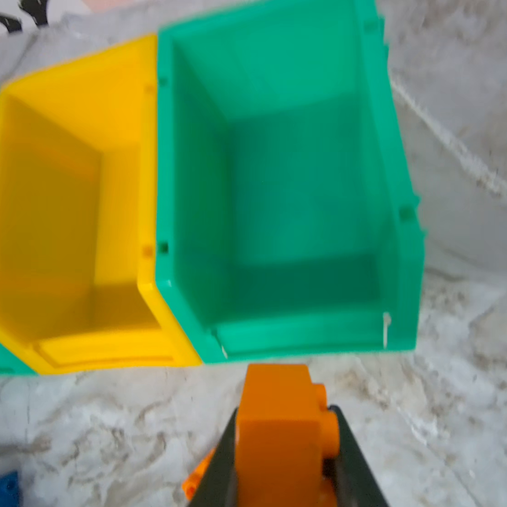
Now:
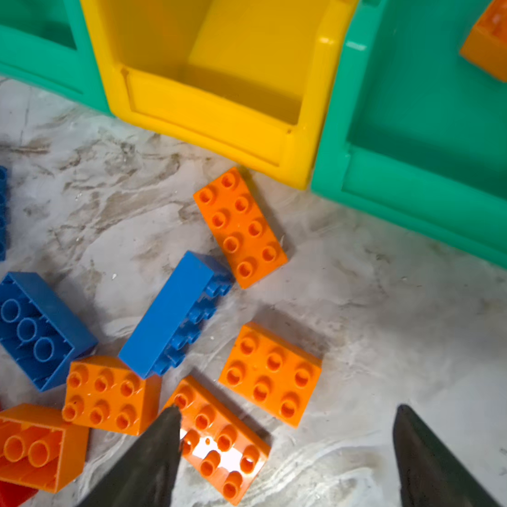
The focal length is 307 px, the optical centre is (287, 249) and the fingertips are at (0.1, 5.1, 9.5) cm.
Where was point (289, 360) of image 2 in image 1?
out of view
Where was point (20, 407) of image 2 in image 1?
out of view
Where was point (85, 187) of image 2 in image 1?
[86, 480]
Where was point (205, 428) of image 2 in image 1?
out of view
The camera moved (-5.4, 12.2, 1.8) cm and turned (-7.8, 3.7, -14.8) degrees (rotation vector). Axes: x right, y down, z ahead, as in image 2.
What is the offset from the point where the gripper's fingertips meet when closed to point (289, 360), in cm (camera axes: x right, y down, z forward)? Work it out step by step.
Same point in image 1: out of view, so can't triangulate
Depth: about 16.3 cm
Right of the camera: about 0.1 cm
Down from the camera: about 5.5 cm
From the fingertips = (right, down, depth) - fingertips = (0.1, 5.5, 16.3) - (0.1, 5.1, 9.5) = (0.0, 0.4, 6.8) cm
Would closing now pinch that exact spot? no
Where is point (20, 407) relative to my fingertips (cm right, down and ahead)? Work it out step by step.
Same point in image 1: out of view, so can't triangulate
Depth: about 19.2 cm
Right of the camera: about -16.7 cm
Down from the camera: about 9.3 cm
From the fingertips = (right, down, depth) - fingertips = (-16.7, 9.3, 19.2) - (0.1, 5.1, 9.5) = (-16.8, 4.2, 9.7) cm
Would closing now pinch that exact spot? no
